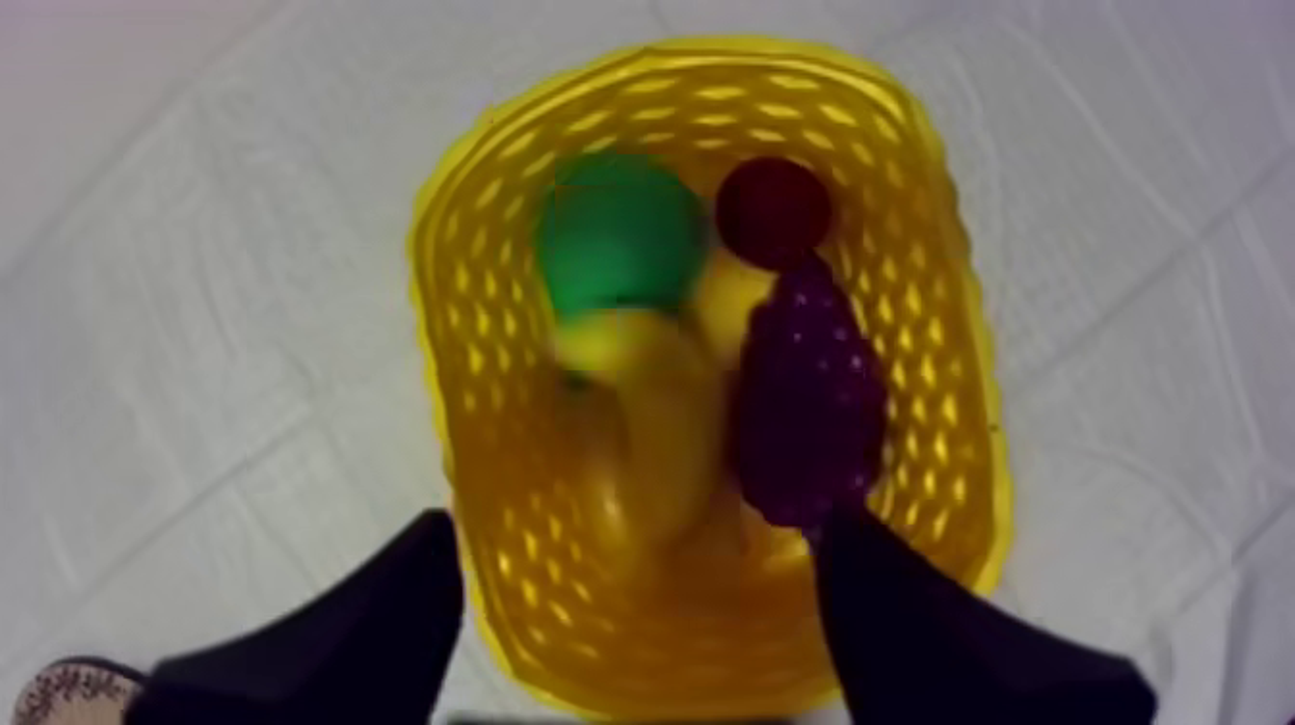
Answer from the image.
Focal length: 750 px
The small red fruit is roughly 4.7 cm across.
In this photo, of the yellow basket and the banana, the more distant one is the banana.
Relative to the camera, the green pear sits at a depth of 27.4 cm.
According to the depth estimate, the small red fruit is 29.7 cm from the camera.
